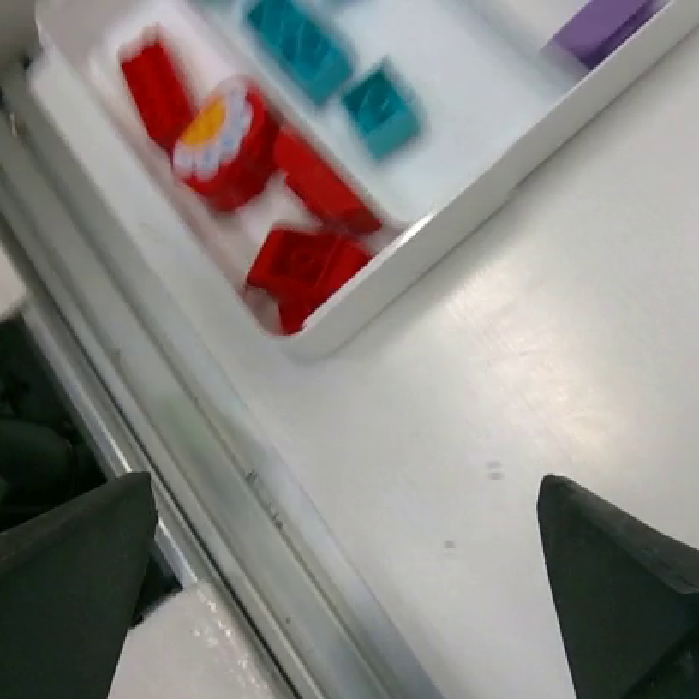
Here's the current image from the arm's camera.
From the image, the width of the red lego located at (158,86) is estimated at 33 mm.
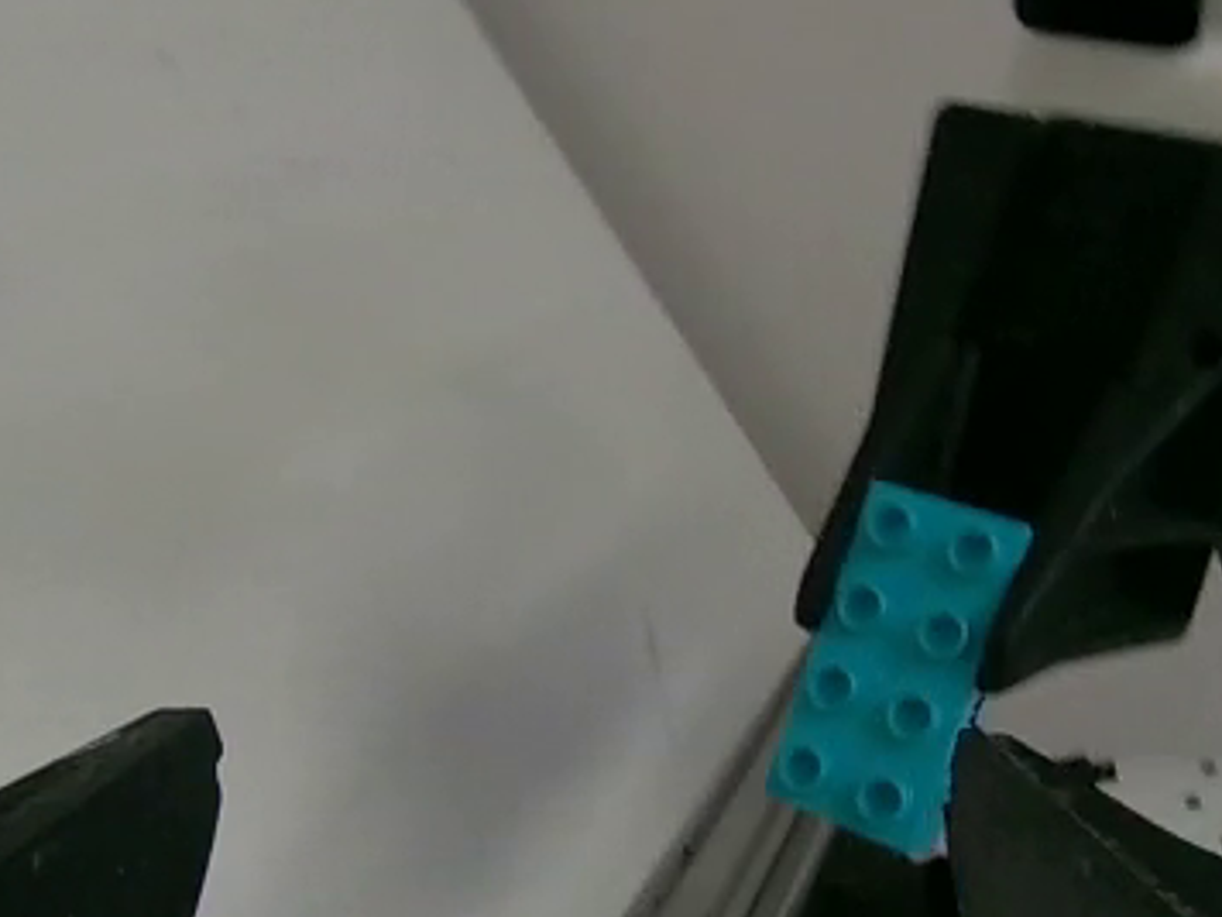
From the image, the width of the teal lego located at (883,702) is estimated at 32 mm.
